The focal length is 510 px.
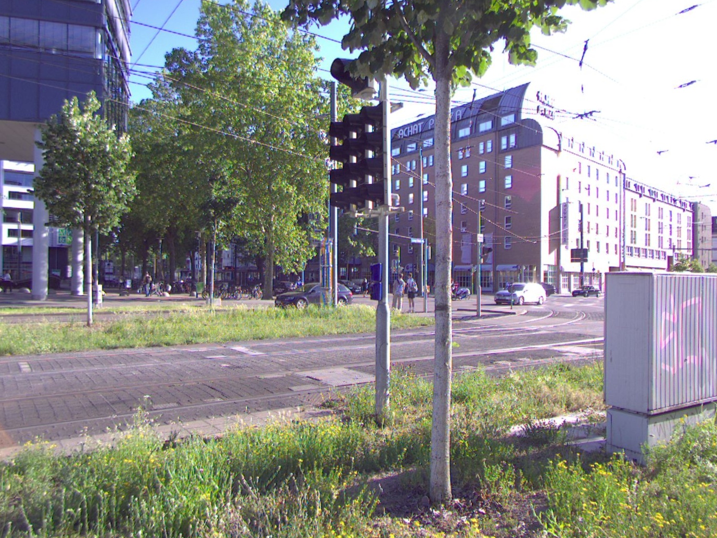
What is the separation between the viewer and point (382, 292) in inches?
237

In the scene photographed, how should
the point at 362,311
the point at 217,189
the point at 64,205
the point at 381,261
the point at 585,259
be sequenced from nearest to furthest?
the point at 381,261 < the point at 64,205 < the point at 362,311 < the point at 217,189 < the point at 585,259

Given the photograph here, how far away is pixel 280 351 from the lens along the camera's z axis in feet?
35.2

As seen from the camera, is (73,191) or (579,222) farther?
(579,222)

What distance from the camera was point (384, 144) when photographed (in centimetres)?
545

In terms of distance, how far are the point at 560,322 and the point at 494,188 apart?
196 ft

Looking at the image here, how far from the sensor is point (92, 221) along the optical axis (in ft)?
45.2

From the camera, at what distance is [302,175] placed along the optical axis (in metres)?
37.3

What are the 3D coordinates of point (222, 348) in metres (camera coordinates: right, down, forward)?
(-3.01, 1.70, 11.16)

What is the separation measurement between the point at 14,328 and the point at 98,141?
544 cm

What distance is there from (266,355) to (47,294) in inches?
1018

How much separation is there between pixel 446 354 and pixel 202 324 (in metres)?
7.44

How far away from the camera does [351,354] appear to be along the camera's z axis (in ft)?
34.5

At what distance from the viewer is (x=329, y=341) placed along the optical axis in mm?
12587

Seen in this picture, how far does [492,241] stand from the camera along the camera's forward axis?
76.0 m

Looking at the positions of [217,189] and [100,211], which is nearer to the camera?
[100,211]

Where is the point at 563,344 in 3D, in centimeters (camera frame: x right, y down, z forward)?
(505, 179, 1317)

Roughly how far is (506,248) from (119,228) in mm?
51693

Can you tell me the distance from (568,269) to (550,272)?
563cm

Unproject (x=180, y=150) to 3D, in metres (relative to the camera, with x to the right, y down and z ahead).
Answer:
(-10.70, -6.84, 30.01)

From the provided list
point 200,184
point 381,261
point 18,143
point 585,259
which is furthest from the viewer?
point 585,259

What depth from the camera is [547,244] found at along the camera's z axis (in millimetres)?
72770

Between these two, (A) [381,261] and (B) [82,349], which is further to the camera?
(B) [82,349]
